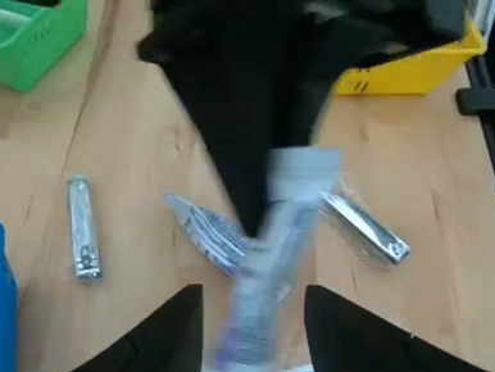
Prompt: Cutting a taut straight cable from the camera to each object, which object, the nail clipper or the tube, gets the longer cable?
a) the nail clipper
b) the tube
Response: a

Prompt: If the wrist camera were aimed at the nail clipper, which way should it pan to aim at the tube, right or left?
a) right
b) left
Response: a

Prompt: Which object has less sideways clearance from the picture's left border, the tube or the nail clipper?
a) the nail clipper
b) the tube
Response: a

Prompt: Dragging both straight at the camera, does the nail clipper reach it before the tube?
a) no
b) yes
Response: a

